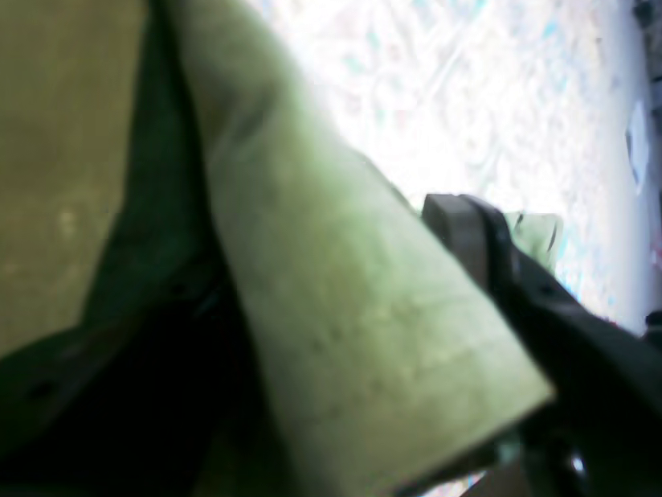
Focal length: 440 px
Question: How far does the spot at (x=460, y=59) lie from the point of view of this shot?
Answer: Judging by eye, the spot at (x=460, y=59) is 0.354 m from the camera.

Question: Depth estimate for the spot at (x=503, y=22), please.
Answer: In this image, the depth of the spot at (x=503, y=22) is roughly 0.424 m.

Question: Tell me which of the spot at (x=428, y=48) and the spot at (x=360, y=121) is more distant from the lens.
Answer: As for the spot at (x=428, y=48) and the spot at (x=360, y=121), the farther away is the spot at (x=428, y=48).

